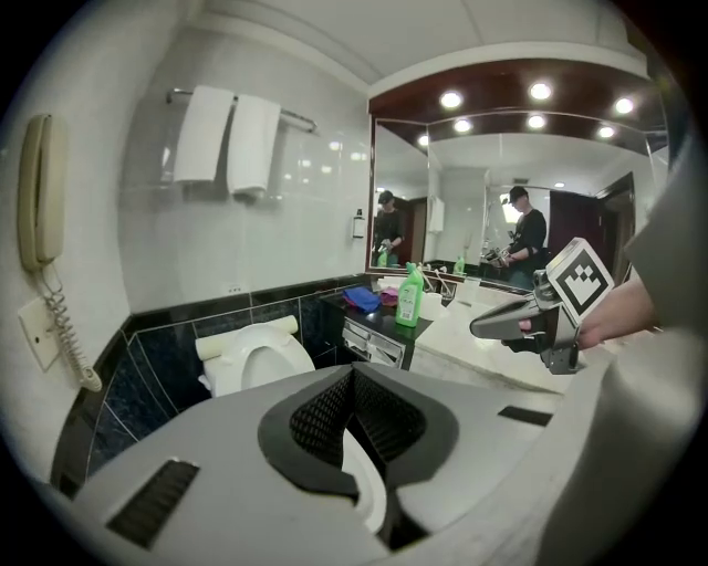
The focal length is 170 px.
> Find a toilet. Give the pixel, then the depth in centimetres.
x=246, y=359, 42.4 centimeters
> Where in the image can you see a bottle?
x=412, y=295
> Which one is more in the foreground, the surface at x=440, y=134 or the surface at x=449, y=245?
the surface at x=440, y=134
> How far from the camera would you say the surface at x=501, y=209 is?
172.4 centimeters
